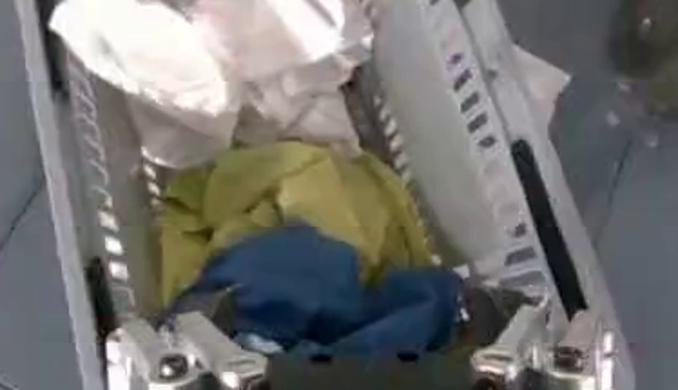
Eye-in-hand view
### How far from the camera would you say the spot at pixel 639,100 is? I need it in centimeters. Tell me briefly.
The spot at pixel 639,100 appears at a camera distance of 65.6 cm.

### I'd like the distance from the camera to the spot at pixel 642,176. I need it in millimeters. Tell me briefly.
In camera coordinates, the spot at pixel 642,176 has a depth of 636 mm.

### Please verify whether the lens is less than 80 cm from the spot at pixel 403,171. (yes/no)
yes

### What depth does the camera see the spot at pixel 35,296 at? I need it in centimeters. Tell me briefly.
The depth of the spot at pixel 35,296 is 53.0 cm.

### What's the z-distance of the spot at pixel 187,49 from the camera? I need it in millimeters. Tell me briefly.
In this image, the depth of the spot at pixel 187,49 is roughly 441 mm.

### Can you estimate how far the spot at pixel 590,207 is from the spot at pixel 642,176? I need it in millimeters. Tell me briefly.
The spot at pixel 642,176 and the spot at pixel 590,207 are 72 mm apart.

